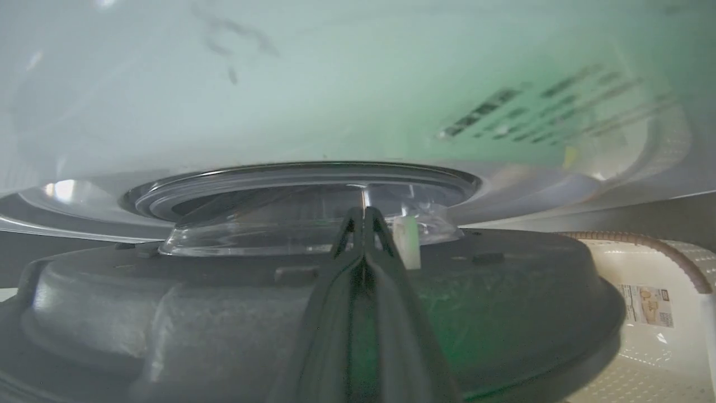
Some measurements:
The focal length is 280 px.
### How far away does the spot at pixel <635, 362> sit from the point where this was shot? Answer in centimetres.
The spot at pixel <635, 362> sits about 38.9 centimetres away.

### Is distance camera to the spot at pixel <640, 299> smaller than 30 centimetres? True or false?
False.

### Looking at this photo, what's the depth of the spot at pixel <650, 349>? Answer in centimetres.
Depth: 37.6 centimetres.

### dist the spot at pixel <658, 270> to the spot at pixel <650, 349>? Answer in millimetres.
I'd say 120 millimetres.

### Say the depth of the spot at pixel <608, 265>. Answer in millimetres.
It's 430 millimetres away.

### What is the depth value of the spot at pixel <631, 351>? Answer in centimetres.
It's roughly 39.6 centimetres from the lens.

